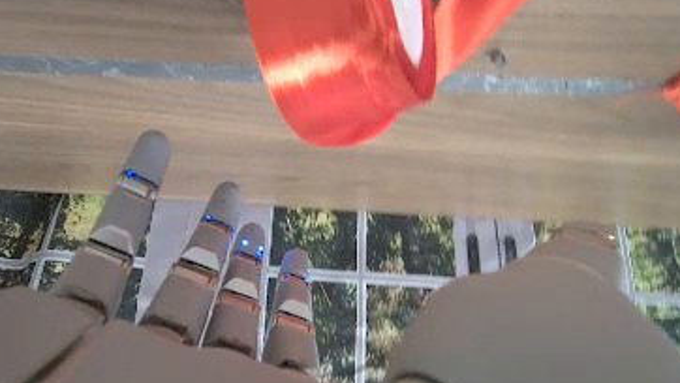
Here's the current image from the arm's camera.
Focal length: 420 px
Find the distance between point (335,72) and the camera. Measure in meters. 0.15
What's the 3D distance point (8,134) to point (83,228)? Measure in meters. 0.15
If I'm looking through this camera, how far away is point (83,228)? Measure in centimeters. 49
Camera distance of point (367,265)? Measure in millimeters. 520
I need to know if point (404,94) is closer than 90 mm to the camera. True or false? False.
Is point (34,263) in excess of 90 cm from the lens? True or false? False.
